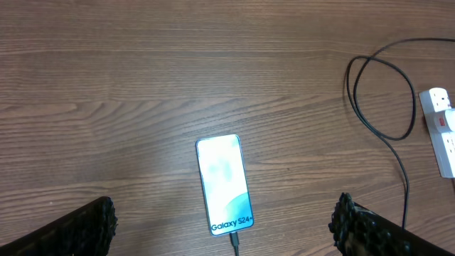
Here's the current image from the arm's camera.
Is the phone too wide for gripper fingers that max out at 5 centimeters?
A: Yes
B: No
A
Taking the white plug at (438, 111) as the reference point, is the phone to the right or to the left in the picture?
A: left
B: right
A
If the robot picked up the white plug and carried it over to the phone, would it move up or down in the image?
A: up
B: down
B
